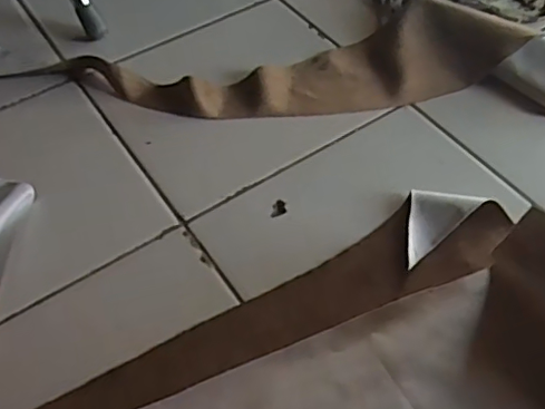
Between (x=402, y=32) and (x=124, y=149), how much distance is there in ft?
1.21

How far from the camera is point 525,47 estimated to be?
71.7cm

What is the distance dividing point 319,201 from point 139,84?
287mm

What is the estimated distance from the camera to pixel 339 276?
0.60 metres

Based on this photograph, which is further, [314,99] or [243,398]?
[314,99]

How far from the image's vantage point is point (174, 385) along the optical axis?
0.56m

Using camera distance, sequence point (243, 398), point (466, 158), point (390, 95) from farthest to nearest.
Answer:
1. point (390, 95)
2. point (466, 158)
3. point (243, 398)

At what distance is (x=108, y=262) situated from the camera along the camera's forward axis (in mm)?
650

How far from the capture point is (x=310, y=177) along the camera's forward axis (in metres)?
0.68

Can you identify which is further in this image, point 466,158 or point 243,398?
point 466,158

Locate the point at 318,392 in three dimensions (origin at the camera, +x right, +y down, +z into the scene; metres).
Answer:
(0.039, 0.157, 0.525)

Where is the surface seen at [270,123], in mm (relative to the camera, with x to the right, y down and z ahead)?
(0, -95, 740)

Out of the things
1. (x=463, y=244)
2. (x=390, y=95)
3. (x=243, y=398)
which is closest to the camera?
(x=243, y=398)

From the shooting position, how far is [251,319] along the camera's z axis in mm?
586

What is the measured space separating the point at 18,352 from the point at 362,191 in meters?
0.35

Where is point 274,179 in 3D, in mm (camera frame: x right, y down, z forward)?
(5, -27, 689)

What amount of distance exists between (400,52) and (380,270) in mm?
318

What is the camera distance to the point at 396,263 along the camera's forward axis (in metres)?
0.59

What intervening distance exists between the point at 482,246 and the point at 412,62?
27.7 cm

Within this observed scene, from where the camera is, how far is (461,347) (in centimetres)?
52.9

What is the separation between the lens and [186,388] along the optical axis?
1.810 ft

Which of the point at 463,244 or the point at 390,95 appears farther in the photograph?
the point at 390,95

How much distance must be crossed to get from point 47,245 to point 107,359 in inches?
5.63
